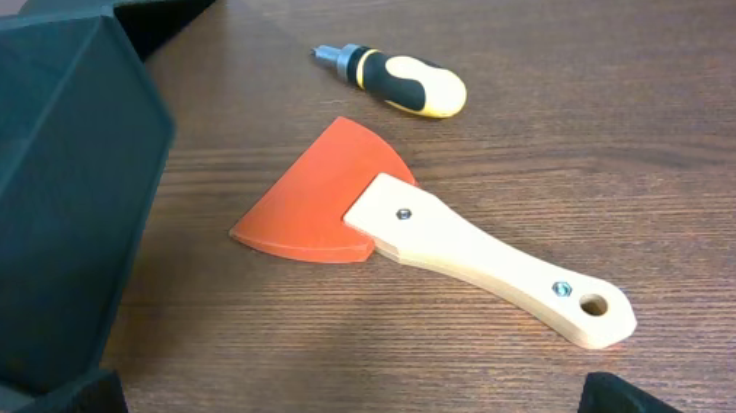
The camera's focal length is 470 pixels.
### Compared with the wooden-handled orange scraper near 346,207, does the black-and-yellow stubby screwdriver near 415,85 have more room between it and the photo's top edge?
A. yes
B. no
B. no

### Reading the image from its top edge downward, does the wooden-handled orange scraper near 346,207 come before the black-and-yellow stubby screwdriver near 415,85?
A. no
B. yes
A. no

